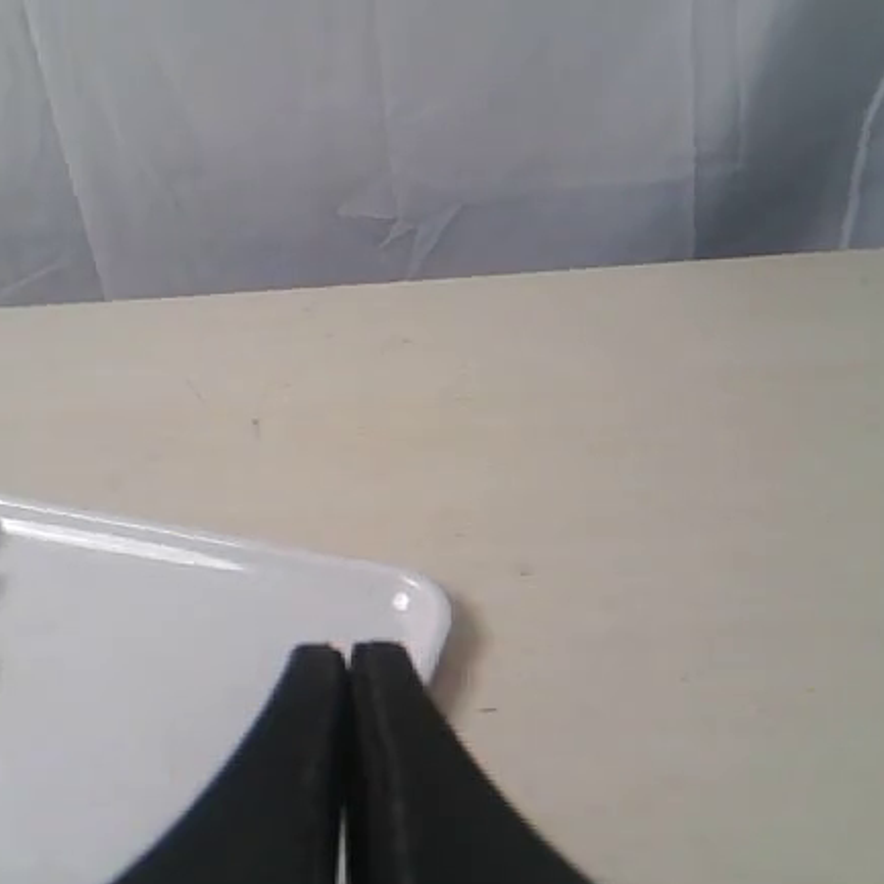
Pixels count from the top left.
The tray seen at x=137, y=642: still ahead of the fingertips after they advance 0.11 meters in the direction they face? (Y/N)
Y.
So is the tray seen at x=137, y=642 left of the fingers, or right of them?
Left, judging by the image.
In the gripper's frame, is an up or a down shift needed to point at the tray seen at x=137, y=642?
Shift down.
